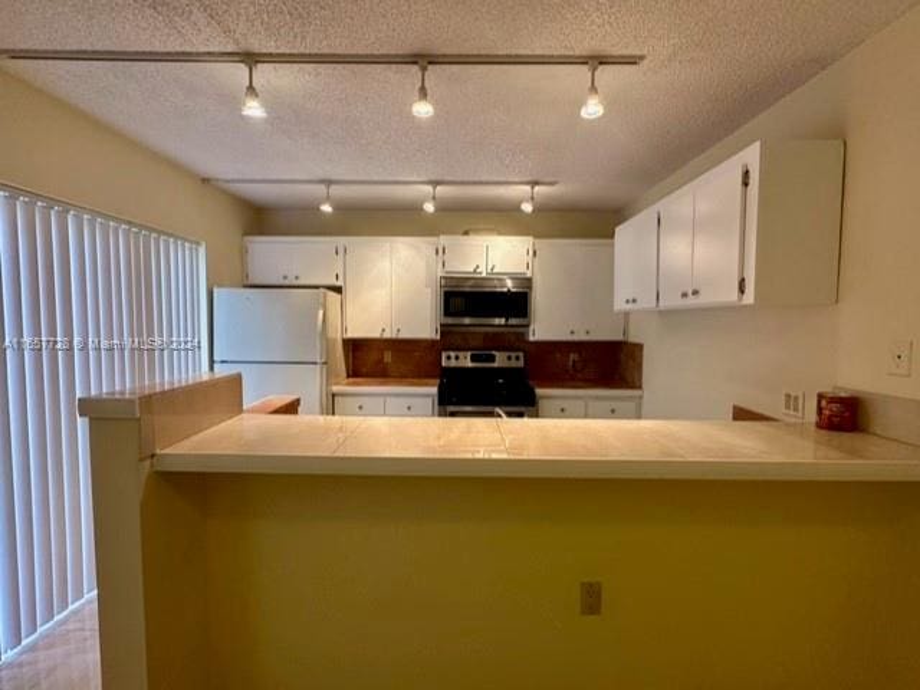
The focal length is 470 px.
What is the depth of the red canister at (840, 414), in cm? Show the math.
Opposite edges: (816, 411), (860, 411)
Actual size ≈ 15.1 cm
Apparent size = 860 - 816 = 44 px
Distance = focal length * actual size / apparent size = 470 * 15.1 / 44 = 161.3 cm
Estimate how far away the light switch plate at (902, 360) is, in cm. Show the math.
Opposite edges: (903, 340), (899, 376)
Actual size ≈ 11.4 cm
Apparent size = sqrt((903 - 899)^2 + (376 - 340)^2) = 36 px
Distance = focal length * actual size / apparent size = 470 * 11.4 / 36 = 148.8 cm
